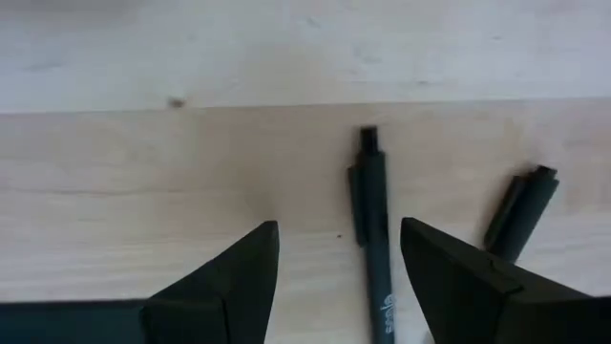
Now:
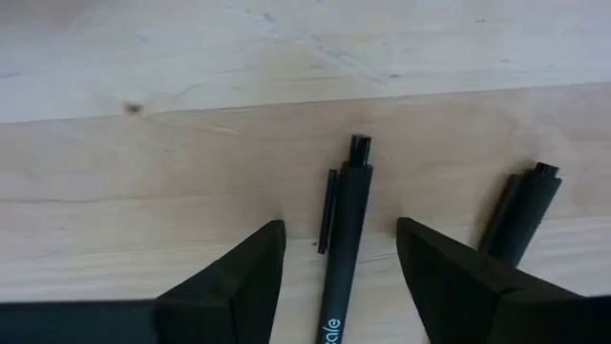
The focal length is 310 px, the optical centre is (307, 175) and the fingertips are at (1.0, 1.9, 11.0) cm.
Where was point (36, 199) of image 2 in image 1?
[70, 189]
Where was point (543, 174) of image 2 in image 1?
[543, 176]
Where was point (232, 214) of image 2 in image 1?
[253, 209]
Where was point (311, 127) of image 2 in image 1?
[340, 127]
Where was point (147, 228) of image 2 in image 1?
[174, 220]
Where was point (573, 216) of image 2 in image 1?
[570, 215]
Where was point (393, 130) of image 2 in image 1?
[413, 134]
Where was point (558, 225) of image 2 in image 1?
[556, 223]
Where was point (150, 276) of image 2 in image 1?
[171, 269]
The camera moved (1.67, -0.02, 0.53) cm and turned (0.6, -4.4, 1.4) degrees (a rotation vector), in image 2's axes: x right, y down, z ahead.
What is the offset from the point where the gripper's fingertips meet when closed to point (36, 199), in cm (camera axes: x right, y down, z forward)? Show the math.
Same point in image 1: (70, 189)
Lens distortion: small
Corrected for the turn = (70, 189) rotated by (-0.6, 4.4, -1.4) degrees = (106, 197)
Shift in x = 106 - 36 = 70 px
Pixels from centre = 106 - 307 = -201 px
Depth = (focal length * move right - pixels from centre * move ahead) / shift = (310 * 1.67 - (-201) * 0.53) / 70 = (517.7 - (-106.53)) / 70 = 624.23 / 70 = 8.9 cm
Right of the camera = (x - centre x) * depth / focal length = (36 - 307) * 8.9 / 310 = -7.8 cm
Down from the camera = (y - centre y) * depth / focal length = (199 - 175) * 8.9 / 310 = 0.7 cm
Offset = (right, down, depth) - fingertips = (-7.8, 0.7, 8.9) - (1.0, 1.9, 11.0) = (-8.8, -1.2, -2.1) cm
Between the fingers? no
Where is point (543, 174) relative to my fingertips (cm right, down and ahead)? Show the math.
Same point in image 1: (543, 176)
Lens distortion: small
Corrected for the turn = (543, 176) rotated by (-0.6, 4.4, -1.4) degrees = (583, 173)
Shift in x = 583 - 543 = 40 px
Pixels from centre = 583 - 307 = 276 px
Depth = (focal length * move right - pixels from centre * move ahead) / shift = (310 * 1.67 - 276 * 0.53) / 40 = (517.7 - 146.28) / 40 = 371.42 / 40 = 9.3 cm
Right of the camera = (x - centre x) * depth / focal length = (543 - 307) * 9.3 / 310 = 7.1 cm
Down from the camera = (y - centre y) * depth / focal length = (174 - 175) * 9.3 / 310 = 0.0 cm
Offset = (right, down, depth) - fingertips = (7.1, 0.0, 9.3) - (1.0, 1.9, 11.0) = (6.1, -1.9, -1.7) cm
Between the fingers? no
